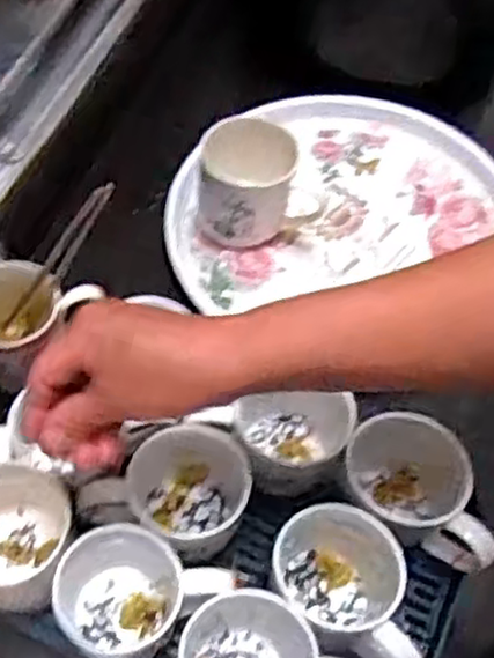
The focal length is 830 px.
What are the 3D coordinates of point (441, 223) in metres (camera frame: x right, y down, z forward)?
(0.173, -0.095, 0.788)

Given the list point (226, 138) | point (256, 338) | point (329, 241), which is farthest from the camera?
point (329, 241)

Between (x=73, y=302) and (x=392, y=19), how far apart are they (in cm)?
59.8

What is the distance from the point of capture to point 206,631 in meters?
0.55

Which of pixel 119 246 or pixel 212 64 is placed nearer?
pixel 119 246

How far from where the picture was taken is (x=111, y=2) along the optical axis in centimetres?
78.9

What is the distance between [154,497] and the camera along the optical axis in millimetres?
600

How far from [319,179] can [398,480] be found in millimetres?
312

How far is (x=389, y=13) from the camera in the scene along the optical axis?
1.01m

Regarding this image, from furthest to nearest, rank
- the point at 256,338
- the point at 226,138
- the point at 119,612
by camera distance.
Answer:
the point at 226,138
the point at 119,612
the point at 256,338

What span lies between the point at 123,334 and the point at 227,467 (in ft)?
0.78

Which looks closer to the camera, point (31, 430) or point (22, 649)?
point (31, 430)

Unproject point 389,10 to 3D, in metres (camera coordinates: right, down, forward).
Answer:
(0.161, -0.368, 1.007)

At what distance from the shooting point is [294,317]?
15.80 inches

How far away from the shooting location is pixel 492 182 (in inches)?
31.82

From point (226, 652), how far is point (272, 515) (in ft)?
0.34

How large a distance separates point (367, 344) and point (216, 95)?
0.68 m

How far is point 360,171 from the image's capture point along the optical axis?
32.38 inches

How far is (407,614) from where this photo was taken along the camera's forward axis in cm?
58.3

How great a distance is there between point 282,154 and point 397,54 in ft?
1.37

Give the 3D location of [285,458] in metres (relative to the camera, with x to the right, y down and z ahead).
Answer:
(0.027, 0.098, 0.628)

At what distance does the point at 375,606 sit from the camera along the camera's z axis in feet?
1.88

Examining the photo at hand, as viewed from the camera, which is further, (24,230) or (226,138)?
(24,230)
